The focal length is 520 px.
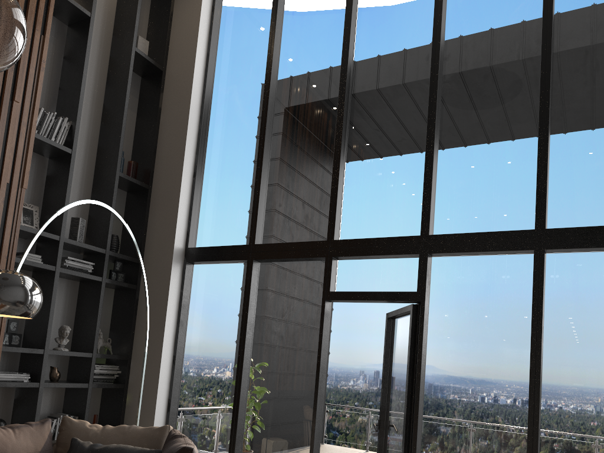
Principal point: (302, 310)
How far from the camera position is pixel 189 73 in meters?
5.56

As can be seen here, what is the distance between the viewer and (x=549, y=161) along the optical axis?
154 inches

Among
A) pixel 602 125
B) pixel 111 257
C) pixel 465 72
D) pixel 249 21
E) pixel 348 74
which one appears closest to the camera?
pixel 602 125

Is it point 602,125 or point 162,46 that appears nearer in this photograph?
point 602,125

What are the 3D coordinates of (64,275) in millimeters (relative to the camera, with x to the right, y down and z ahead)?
(-2240, -328, 4871)

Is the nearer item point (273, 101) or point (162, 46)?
point (273, 101)

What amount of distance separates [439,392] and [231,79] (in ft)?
13.1

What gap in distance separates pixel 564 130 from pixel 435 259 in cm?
133

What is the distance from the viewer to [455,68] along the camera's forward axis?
4.38 meters

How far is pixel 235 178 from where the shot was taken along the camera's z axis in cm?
540

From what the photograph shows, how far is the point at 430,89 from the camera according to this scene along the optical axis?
4346mm

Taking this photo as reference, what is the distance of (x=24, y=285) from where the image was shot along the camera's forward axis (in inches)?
94.7

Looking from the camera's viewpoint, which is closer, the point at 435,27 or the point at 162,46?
the point at 435,27

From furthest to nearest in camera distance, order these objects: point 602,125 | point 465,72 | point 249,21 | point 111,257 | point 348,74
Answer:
1. point 249,21
2. point 111,257
3. point 348,74
4. point 465,72
5. point 602,125

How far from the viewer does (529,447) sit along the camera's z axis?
11.8ft

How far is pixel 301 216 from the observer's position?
493cm

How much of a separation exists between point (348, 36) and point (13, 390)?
4475mm

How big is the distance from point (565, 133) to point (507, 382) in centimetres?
192

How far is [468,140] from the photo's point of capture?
4237 millimetres

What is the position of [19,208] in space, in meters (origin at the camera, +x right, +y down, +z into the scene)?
(-2.28, -0.82, 4.16)

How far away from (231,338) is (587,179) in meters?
3.34

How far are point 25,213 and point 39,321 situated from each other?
0.97 meters

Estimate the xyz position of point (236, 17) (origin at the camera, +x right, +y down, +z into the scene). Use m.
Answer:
(-0.73, -3.24, 5.71)
